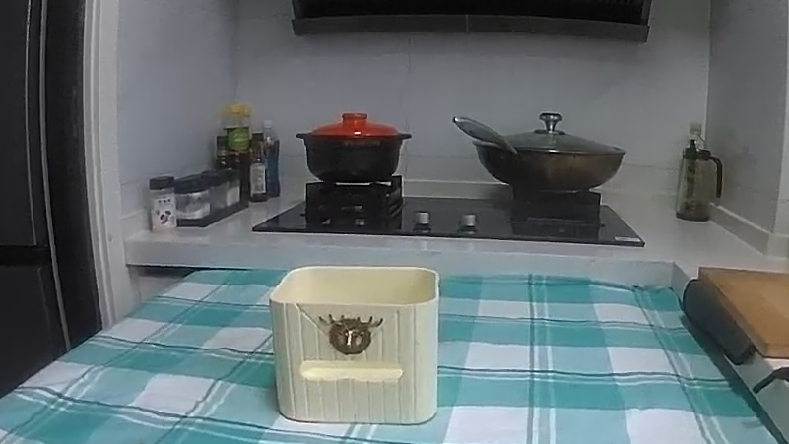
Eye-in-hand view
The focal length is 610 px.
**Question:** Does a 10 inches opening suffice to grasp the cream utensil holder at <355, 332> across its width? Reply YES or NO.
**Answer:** YES

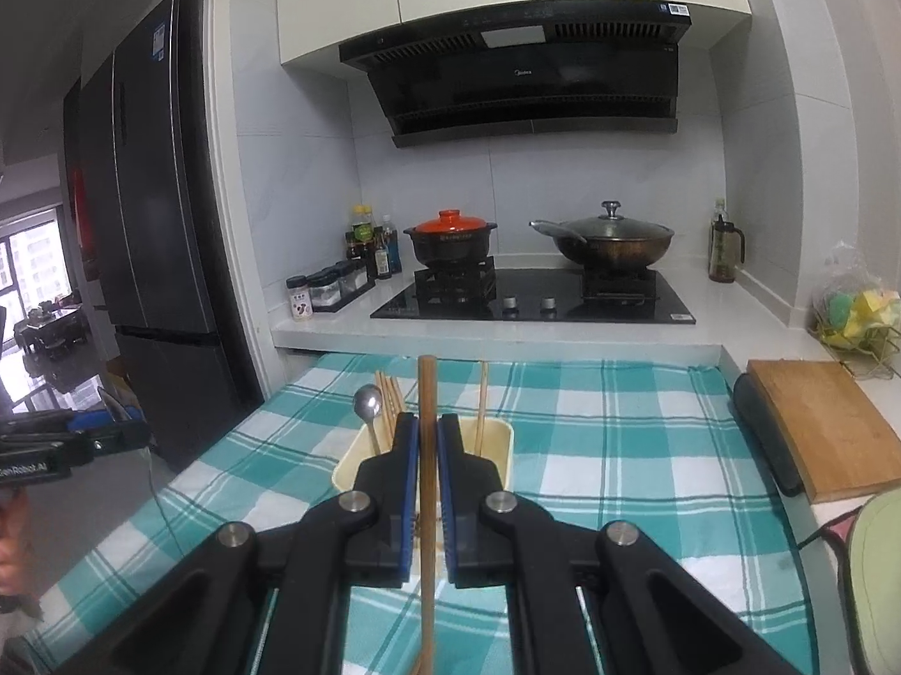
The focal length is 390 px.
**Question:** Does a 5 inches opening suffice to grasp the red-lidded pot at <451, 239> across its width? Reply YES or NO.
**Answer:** NO

